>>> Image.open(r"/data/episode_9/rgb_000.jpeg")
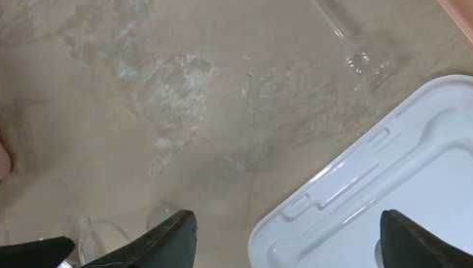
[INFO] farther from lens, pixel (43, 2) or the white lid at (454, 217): pixel (43, 2)
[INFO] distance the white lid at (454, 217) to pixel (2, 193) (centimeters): 46.3
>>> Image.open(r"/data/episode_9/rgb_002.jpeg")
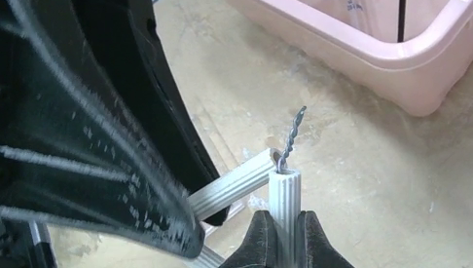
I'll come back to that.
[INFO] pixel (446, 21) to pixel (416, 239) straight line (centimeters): 17.9
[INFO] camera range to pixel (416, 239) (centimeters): 32.0
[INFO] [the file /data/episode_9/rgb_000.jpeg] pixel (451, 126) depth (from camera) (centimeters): 24.5
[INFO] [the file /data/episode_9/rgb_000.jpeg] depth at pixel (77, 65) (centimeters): 41.9
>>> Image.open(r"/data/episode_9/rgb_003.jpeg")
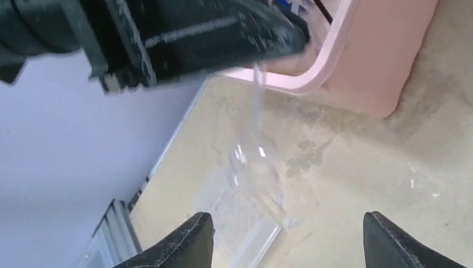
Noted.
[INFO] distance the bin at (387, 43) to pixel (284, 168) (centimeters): 21.1
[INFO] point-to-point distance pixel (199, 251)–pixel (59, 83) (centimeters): 64.2
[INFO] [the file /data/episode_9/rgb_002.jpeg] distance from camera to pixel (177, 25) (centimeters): 55.1
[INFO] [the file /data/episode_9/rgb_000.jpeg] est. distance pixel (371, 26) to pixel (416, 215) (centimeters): 12.8
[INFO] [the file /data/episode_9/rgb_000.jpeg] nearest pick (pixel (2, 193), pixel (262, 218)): pixel (262, 218)
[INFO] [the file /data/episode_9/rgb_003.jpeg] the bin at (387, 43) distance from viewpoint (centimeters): 37.8
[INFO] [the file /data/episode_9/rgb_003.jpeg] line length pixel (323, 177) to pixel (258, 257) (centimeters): 13.3
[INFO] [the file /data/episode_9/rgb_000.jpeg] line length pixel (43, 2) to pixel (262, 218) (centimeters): 29.4
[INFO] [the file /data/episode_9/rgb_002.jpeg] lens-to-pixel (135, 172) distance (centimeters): 14.2
